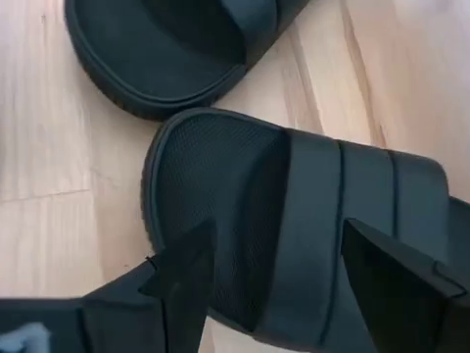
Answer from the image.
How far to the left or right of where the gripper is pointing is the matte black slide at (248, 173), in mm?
Left: 11 mm
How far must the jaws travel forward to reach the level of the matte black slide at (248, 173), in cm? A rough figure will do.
Approximately 4 cm
